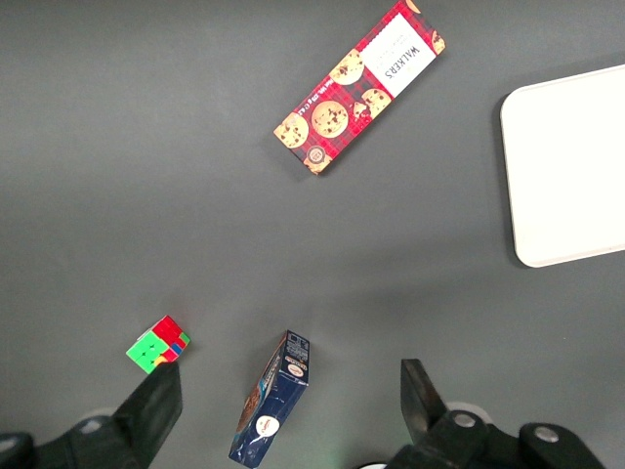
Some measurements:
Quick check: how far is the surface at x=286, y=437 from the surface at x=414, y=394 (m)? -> approximately 0.536m
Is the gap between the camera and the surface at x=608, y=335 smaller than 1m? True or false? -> true
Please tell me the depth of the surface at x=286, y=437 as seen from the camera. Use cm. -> approximately 58.8cm
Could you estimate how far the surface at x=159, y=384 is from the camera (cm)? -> approximately 13.2cm
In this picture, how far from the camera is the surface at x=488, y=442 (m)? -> approximately 0.098m
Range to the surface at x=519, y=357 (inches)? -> approximately 22.0in
